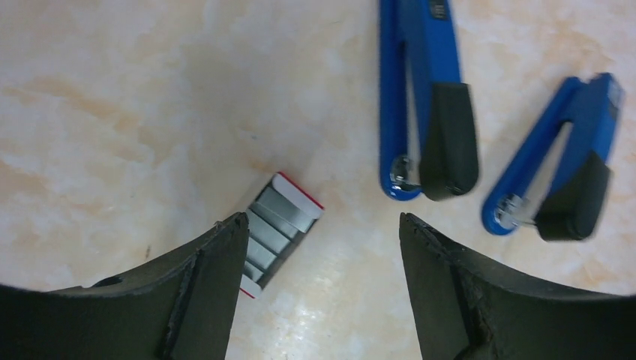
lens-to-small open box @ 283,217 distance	20.5 centimetres
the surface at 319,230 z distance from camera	22.0 centimetres
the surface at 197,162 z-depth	19.4 centimetres
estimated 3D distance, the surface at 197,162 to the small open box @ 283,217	6.2 centimetres
